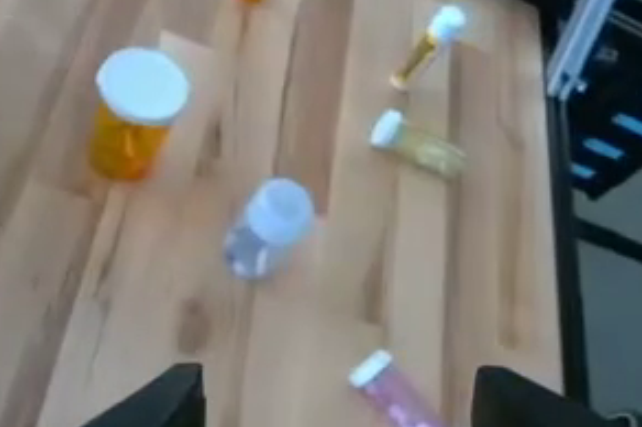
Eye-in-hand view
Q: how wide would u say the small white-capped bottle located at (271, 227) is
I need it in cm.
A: Just about 3.1 centimeters.
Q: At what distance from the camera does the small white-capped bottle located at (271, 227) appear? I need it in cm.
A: Depth: 37.4 centimeters.
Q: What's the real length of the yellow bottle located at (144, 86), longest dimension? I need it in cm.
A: around 7.3 centimeters
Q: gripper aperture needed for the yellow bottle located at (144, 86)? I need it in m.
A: Close to 0.040 meters.
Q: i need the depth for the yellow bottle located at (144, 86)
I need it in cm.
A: The depth is 36.5 centimeters.
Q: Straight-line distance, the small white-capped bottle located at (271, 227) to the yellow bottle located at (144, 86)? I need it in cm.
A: I'd say 9.7 centimeters.
